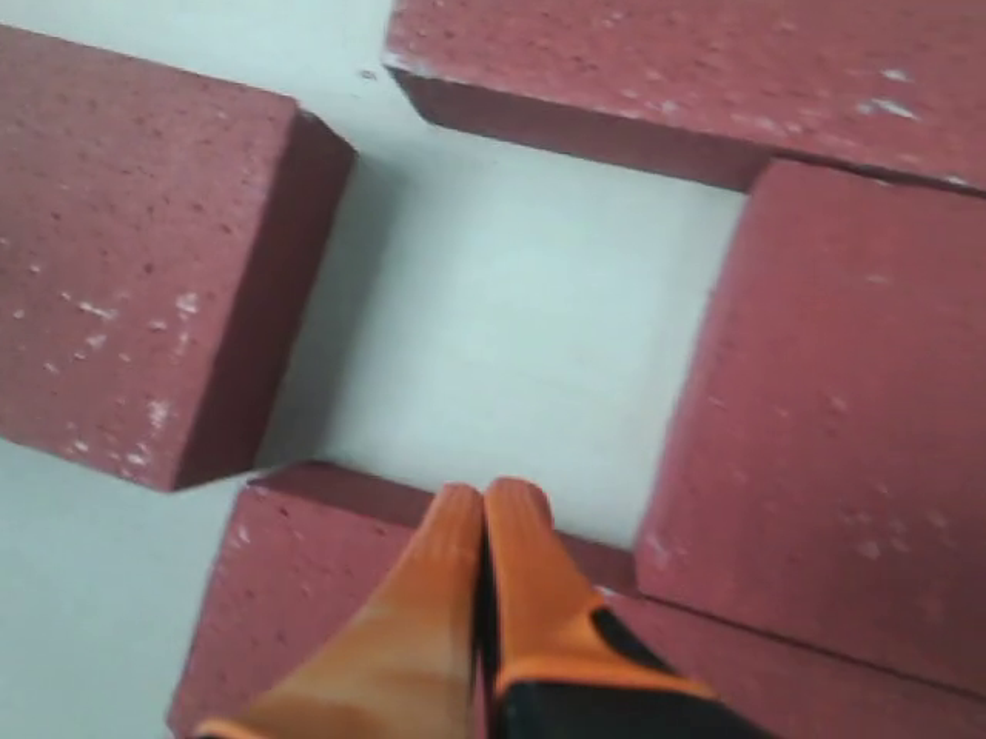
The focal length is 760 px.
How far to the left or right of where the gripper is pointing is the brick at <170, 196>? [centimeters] Estimate: 9.1 centimeters left.
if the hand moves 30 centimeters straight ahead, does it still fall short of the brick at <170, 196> Nope.
